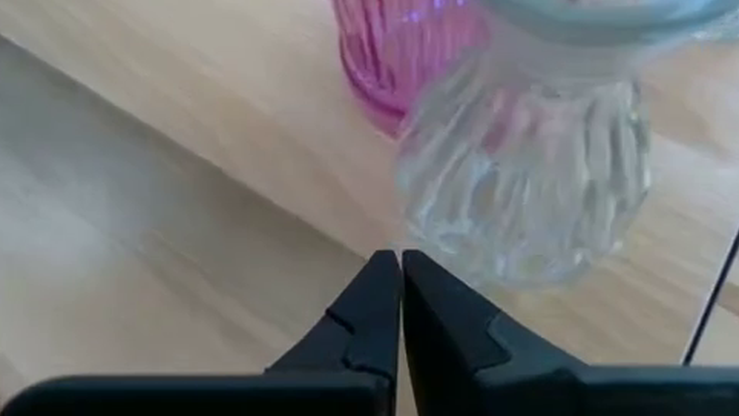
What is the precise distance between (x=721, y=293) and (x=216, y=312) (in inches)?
7.74

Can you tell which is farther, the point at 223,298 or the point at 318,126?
the point at 223,298

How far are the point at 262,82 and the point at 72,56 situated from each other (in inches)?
3.60

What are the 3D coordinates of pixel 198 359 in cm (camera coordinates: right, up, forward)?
(-7.0, -6.2, 20.3)

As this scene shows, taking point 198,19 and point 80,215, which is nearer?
point 198,19

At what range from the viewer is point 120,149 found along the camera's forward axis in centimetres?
24.1

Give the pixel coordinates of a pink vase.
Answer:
(407, 0)

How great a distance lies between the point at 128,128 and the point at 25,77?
0.08 meters

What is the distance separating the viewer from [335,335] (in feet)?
0.22

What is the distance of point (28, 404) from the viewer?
35mm

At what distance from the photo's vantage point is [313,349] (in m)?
0.06

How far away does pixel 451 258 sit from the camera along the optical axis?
17.3cm

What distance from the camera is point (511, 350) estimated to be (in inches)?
2.53

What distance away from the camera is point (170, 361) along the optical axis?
204 millimetres

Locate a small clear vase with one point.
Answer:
[529, 138]

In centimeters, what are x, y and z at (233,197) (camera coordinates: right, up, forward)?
(-6.2, 0.5, 22.5)

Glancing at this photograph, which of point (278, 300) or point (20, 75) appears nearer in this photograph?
point (278, 300)

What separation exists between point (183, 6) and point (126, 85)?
4.3 centimetres

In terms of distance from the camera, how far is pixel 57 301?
218 mm
